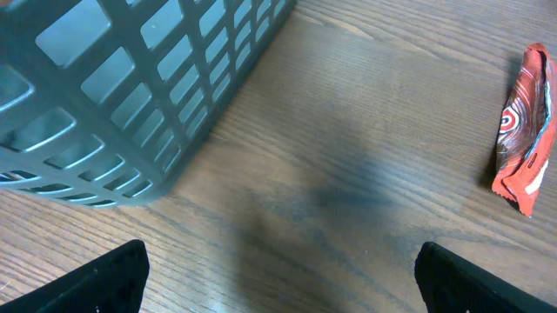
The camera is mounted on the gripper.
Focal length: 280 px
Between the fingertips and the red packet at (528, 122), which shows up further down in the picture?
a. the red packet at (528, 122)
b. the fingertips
b
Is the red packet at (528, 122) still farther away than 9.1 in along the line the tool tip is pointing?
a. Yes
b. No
b
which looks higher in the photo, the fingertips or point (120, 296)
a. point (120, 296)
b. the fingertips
b
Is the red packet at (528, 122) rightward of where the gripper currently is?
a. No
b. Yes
b
